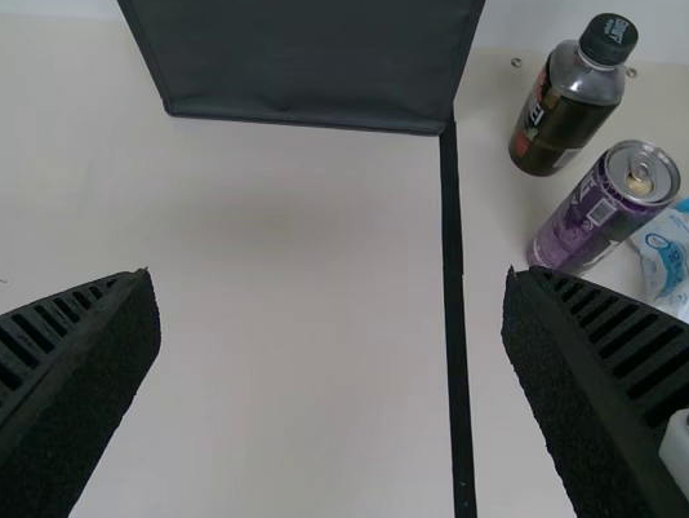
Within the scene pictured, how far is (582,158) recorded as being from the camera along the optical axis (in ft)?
1.74

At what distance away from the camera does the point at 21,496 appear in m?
0.07

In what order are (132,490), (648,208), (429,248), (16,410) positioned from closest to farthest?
(16,410) < (648,208) < (132,490) < (429,248)

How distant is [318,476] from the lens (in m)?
0.40

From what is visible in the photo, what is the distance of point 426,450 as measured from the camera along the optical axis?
407 mm

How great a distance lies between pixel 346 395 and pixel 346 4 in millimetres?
318

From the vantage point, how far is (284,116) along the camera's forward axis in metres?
0.53

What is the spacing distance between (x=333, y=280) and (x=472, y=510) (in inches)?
8.65

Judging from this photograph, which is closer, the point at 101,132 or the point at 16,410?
the point at 16,410

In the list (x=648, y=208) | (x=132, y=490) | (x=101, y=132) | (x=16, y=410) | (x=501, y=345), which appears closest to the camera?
(x=16, y=410)

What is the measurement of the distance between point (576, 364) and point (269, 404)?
1.207ft

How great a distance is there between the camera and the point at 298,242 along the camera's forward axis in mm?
479

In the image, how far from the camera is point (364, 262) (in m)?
0.47

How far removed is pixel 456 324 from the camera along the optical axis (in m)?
0.45

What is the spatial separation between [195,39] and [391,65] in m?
0.17

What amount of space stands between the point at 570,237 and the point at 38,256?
1.520ft

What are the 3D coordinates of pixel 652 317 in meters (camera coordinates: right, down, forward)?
(0.054, 0.010, 0.086)

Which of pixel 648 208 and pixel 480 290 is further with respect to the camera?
pixel 480 290

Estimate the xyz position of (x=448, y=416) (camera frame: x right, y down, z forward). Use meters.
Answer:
(0.086, 0.131, 0.419)

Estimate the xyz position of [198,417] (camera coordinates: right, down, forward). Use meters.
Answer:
(-0.117, 0.127, 0.413)

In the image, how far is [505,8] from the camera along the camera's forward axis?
1.795ft

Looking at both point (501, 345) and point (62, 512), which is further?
point (501, 345)

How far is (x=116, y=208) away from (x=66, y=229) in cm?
4.7
